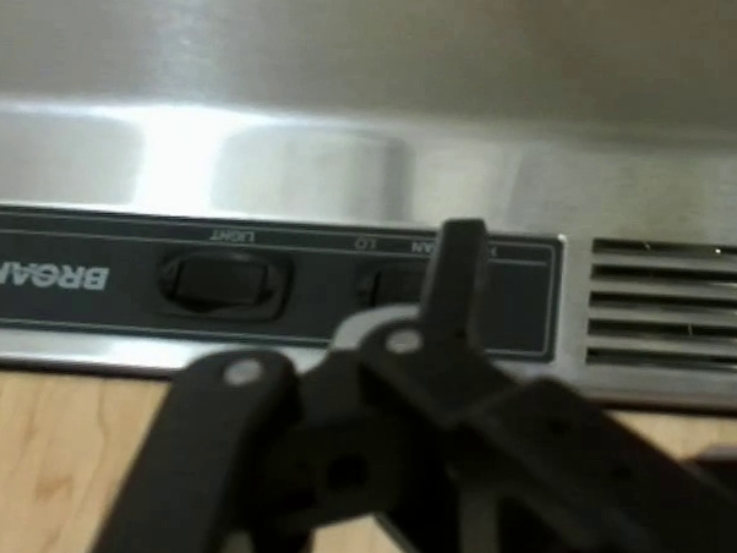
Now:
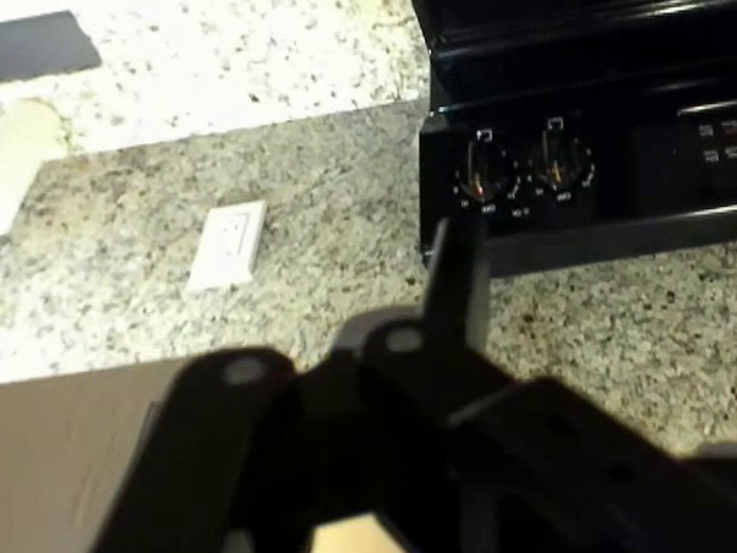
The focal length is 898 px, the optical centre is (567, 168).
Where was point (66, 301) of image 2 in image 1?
out of view
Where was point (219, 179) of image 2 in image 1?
out of view
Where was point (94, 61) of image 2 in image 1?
out of view
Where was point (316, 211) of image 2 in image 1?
out of view
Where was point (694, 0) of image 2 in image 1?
out of view
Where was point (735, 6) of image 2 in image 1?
out of view
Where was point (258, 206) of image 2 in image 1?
out of view
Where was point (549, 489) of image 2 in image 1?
on the gripper
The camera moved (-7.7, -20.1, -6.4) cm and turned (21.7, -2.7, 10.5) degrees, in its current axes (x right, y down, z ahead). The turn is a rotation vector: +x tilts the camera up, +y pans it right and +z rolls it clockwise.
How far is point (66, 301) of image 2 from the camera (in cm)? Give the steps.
Same point in image 1: out of view, so can't triangulate
Depth ~ 98.9 cm
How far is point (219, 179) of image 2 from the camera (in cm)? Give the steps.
Same point in image 1: out of view, so can't triangulate
Depth ~ 110.2 cm
